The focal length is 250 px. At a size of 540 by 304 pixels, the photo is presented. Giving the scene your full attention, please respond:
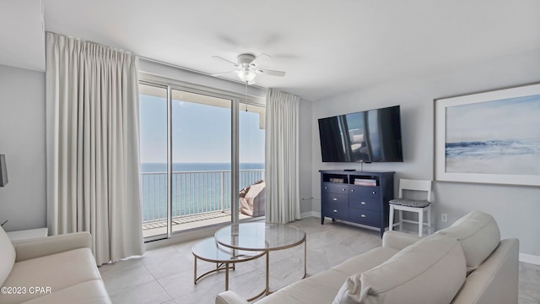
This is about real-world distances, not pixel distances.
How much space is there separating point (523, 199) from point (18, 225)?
210 inches

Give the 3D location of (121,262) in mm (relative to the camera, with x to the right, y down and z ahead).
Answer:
(-1656, 1232, 2770)

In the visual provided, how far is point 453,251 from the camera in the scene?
3.26 ft

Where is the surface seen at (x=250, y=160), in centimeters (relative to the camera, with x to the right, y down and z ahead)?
(-35, 14, 439)

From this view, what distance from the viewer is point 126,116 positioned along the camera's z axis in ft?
9.51

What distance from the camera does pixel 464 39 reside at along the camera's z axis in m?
2.55

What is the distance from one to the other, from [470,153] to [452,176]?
0.37 meters

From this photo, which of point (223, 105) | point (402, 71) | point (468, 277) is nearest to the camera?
point (468, 277)

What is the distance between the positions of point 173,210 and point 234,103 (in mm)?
1930

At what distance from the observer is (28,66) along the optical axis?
7.76ft

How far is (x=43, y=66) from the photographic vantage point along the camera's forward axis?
2371mm

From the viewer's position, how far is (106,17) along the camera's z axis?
217cm

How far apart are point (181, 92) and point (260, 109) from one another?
146 cm

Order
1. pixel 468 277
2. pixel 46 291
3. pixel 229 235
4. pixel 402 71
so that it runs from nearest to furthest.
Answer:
1. pixel 468 277
2. pixel 46 291
3. pixel 229 235
4. pixel 402 71

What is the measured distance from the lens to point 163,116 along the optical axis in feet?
11.3

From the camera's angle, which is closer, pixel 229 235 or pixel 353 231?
pixel 229 235

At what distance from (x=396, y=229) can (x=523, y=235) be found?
140 cm

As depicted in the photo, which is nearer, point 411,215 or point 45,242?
point 45,242

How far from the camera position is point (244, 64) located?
299 centimetres

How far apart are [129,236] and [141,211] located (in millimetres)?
303

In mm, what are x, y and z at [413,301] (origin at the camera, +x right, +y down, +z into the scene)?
(417, 436, 722)

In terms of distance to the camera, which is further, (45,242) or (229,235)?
(229,235)

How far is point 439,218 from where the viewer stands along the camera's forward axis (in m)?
3.46
